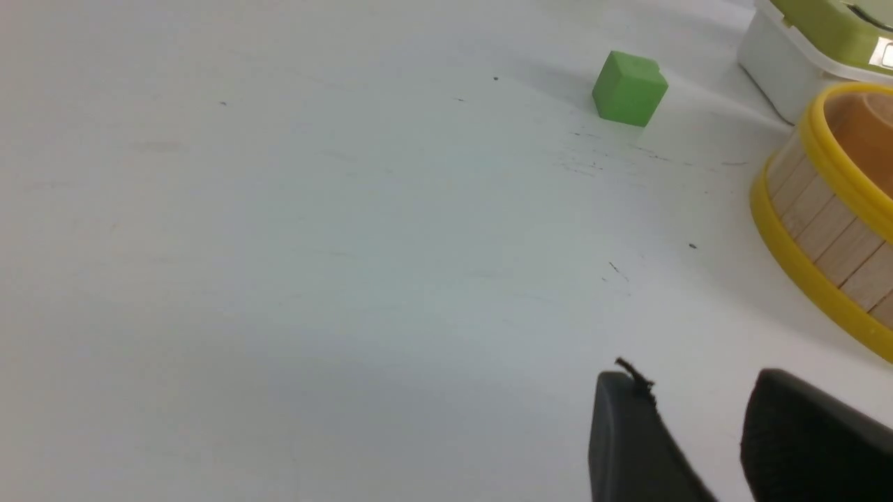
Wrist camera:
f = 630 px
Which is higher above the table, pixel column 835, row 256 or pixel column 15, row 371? Pixel column 835, row 256.
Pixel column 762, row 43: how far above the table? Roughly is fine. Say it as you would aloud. Three centimetres.
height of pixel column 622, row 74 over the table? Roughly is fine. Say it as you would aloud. Three centimetres.
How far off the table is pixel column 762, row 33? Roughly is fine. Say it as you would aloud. Four centimetres.
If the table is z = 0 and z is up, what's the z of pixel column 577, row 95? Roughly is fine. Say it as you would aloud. Zero centimetres.
